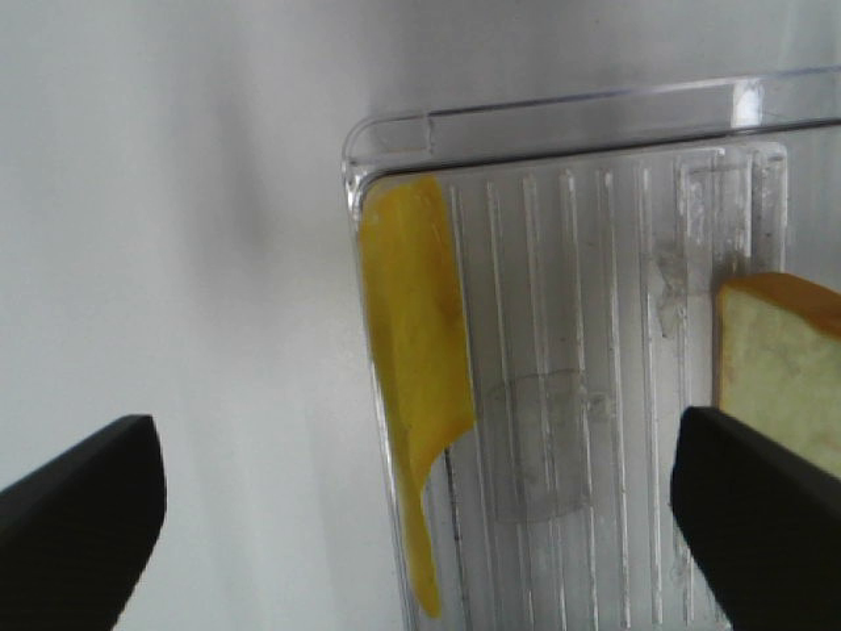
[INFO] fingertips to the bread slice at x=778, y=318 along approach axis: 6 cm.
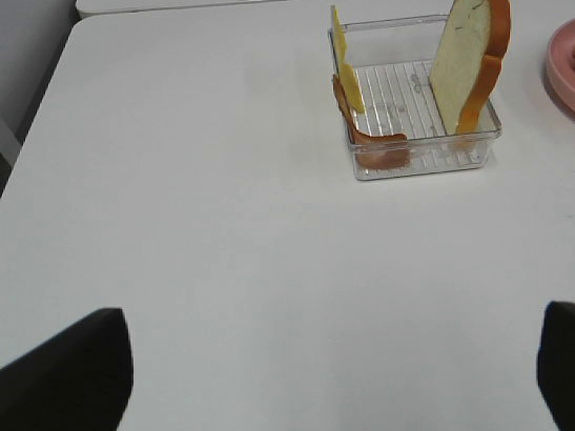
[INFO] fingertips to the bread slice at x=475, y=36 along approach axis: 36 cm.
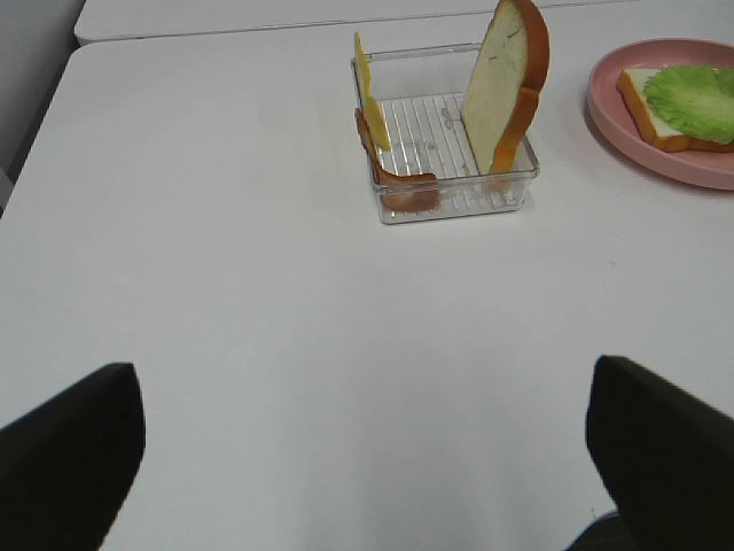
[INFO] fingertips to the bread slice at x=510, y=69 along approach axis: 36 cm.
